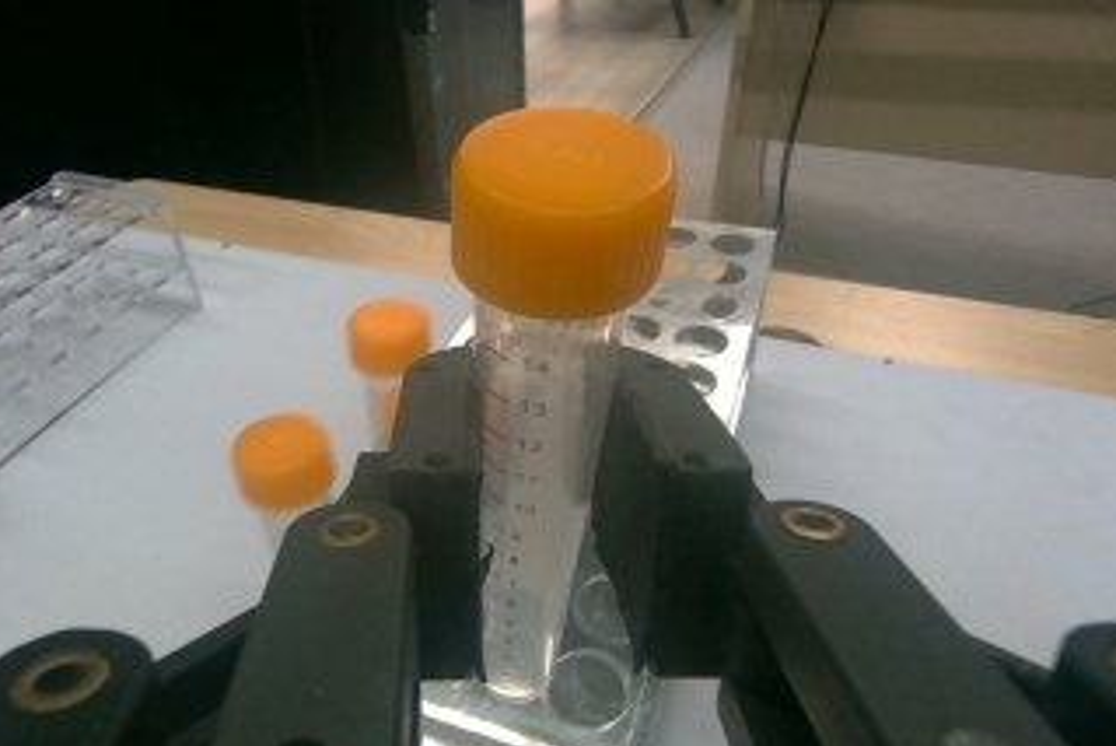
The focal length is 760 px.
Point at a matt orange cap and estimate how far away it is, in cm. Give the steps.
Position in the image: (561, 169)
Endpoints: (453, 213), (669, 213)
Apparent size = 669 - 453 = 216 px
Actual size ≈ 1.7 cm
Distance = focal length · actual size / apparent size = 760 · 1.7 / 216 = 6.0 cm
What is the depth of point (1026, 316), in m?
0.418
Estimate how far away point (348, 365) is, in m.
0.394
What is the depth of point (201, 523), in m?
0.318
